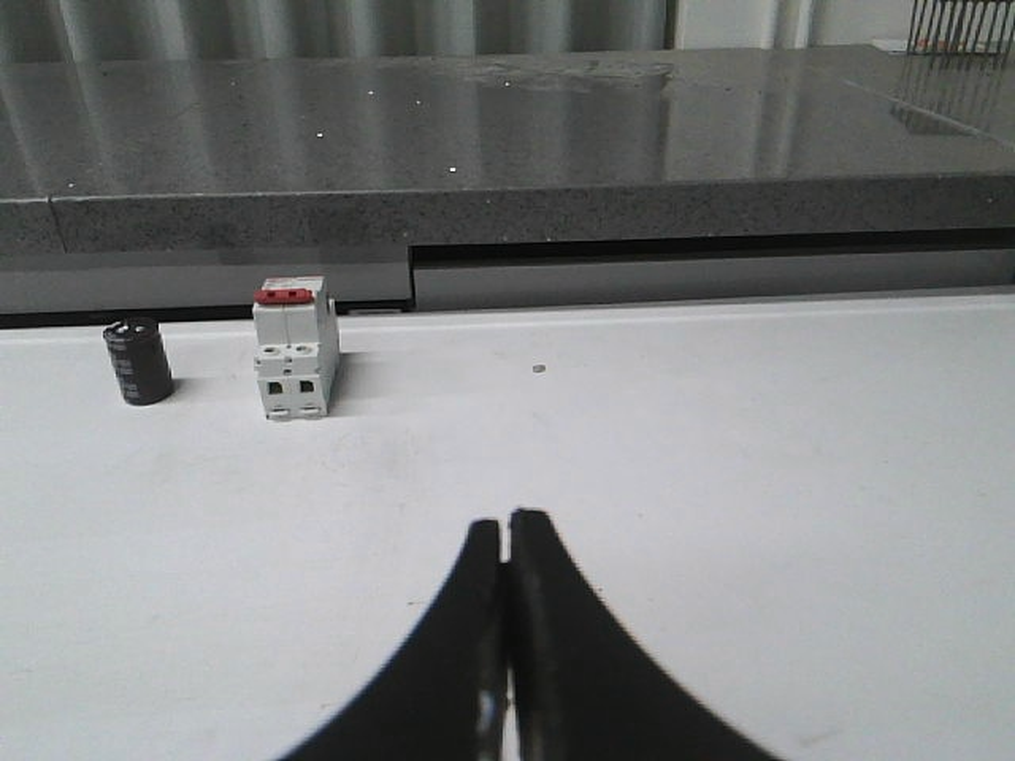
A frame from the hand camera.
distance from camera to the black cylinder: 0.458 m
